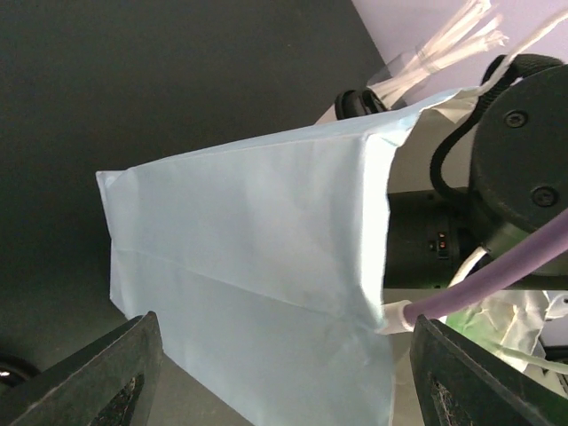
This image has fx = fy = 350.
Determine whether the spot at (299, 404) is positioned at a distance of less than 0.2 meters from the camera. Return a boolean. True
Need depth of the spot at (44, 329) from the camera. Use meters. Roughly 0.258 meters.
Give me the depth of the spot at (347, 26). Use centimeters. It's about 72.0 centimeters away.
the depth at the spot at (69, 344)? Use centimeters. It's 26.4 centimeters away.
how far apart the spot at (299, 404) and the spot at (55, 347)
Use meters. Roughly 0.219 meters in a straight line.
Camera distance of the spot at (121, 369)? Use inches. Its depth is about 2.9 inches.
